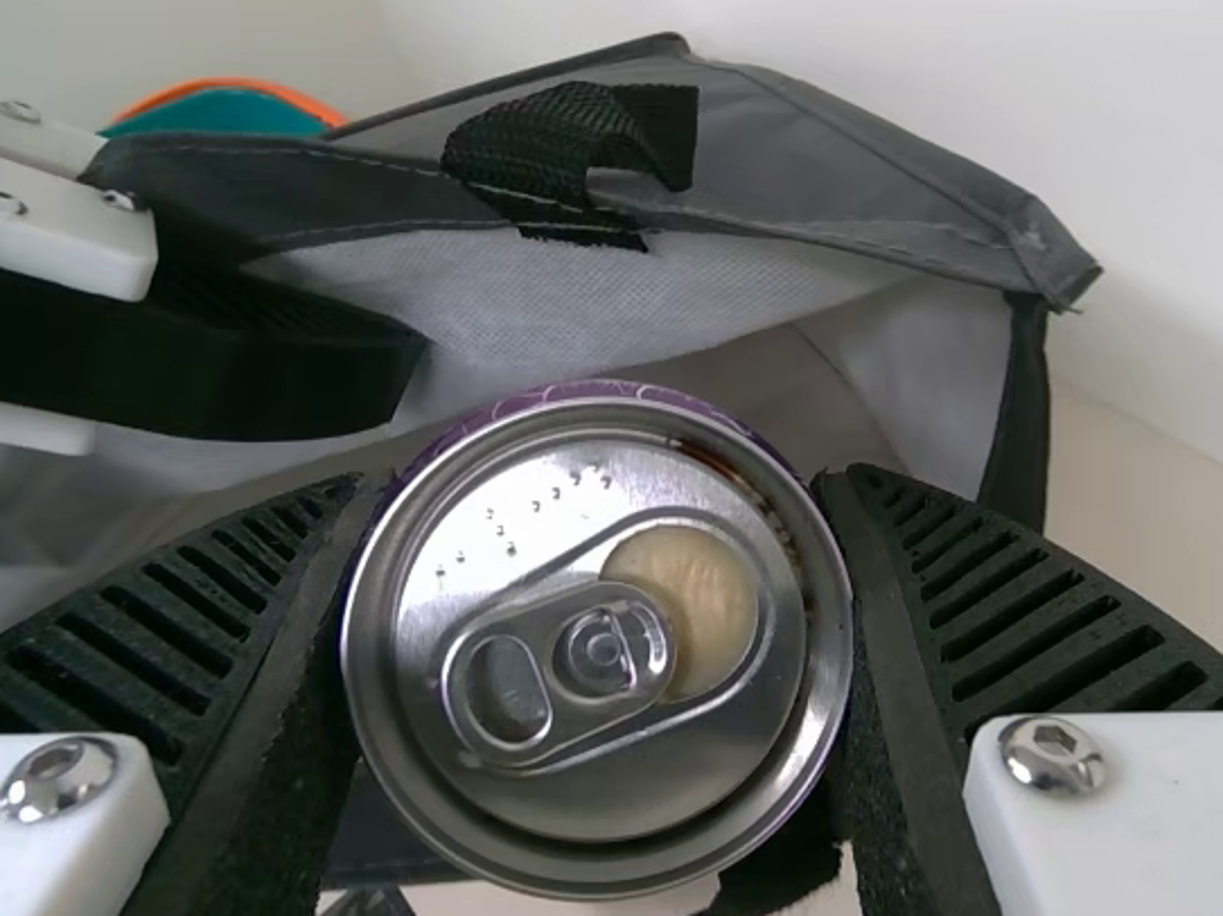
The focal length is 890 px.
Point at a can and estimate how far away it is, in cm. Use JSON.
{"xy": [590, 729], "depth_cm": 9.4}
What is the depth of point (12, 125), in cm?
16.9
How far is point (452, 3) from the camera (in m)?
0.67
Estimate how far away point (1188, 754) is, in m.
0.06
